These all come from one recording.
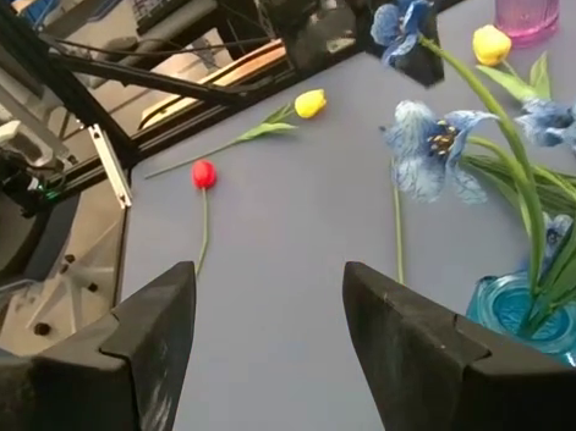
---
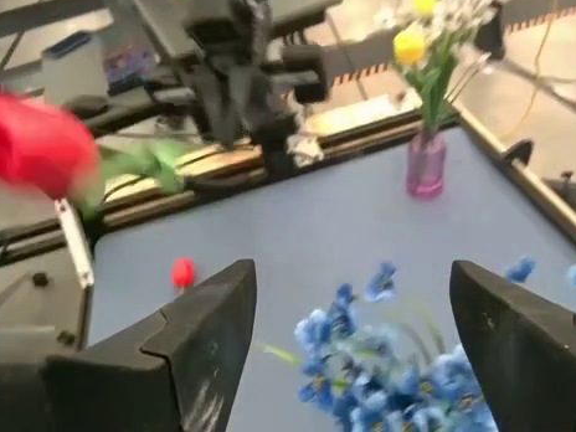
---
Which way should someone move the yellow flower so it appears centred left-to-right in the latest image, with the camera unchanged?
Left
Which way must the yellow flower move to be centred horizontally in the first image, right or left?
Left
